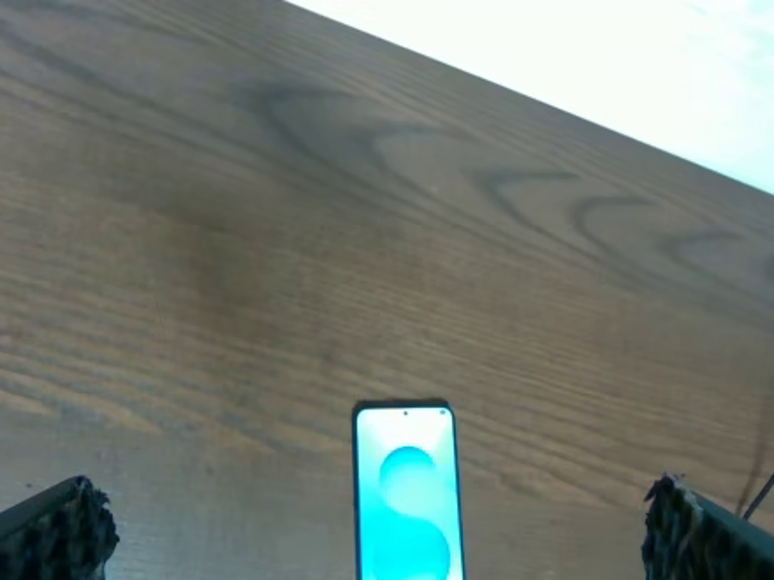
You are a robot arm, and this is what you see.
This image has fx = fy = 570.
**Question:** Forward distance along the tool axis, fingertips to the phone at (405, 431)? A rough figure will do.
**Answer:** 251mm

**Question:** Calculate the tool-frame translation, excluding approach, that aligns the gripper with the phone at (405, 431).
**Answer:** 14mm right, then 174mm down

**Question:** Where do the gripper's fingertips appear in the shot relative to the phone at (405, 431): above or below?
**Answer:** below

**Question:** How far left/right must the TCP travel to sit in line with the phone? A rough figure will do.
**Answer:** 14mm right

